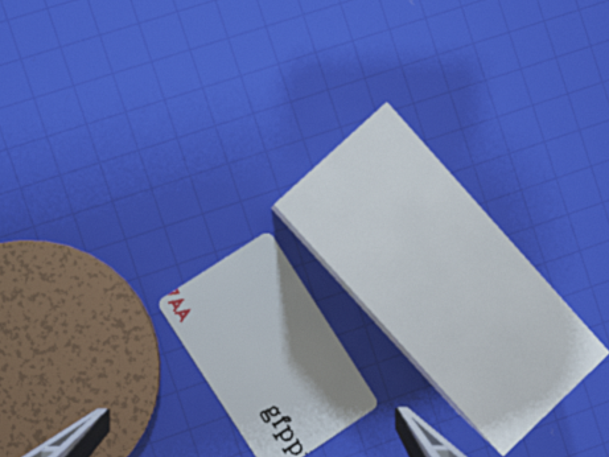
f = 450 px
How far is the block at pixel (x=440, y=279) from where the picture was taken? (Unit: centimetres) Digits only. 15.6
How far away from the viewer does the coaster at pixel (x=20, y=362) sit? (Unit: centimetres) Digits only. 17.3
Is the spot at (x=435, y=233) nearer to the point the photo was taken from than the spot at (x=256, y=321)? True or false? true
